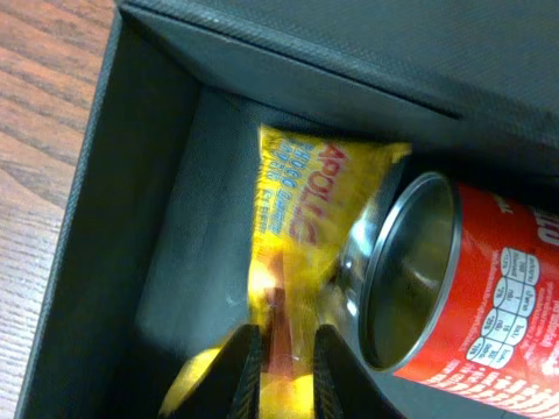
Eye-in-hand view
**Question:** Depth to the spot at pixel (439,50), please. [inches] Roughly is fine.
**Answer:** 3

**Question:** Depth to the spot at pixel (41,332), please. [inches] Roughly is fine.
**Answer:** 3

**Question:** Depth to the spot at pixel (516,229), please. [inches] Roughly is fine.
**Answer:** 4

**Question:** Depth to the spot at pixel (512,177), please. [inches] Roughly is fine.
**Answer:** 5

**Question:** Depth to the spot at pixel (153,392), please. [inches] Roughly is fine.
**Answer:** 7

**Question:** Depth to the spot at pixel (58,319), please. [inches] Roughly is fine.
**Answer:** 4

